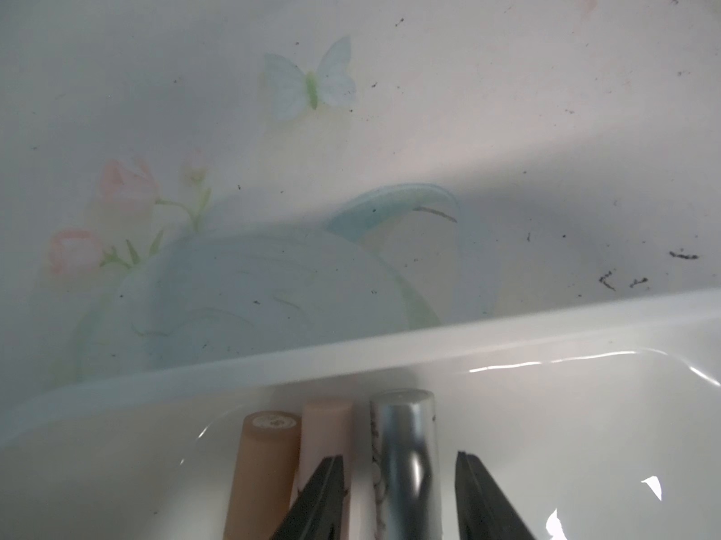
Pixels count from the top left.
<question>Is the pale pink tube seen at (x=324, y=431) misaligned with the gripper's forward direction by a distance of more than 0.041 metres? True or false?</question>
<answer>false</answer>
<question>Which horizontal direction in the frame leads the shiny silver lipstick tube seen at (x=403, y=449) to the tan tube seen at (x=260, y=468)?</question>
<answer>left</answer>
